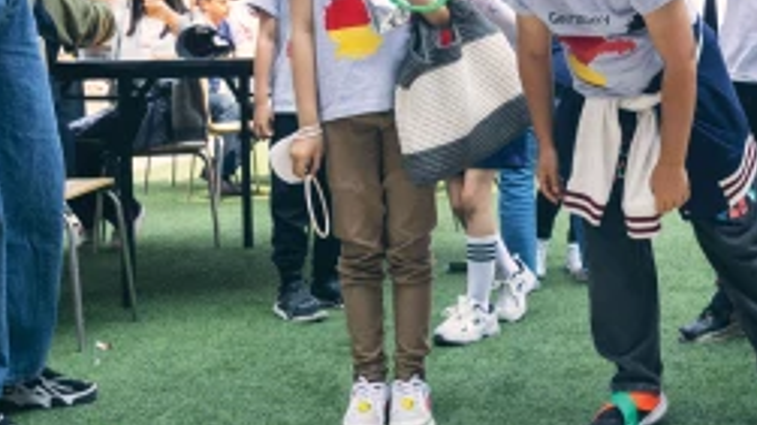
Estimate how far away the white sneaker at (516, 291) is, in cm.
454.3
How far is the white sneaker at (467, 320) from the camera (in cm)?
417.2
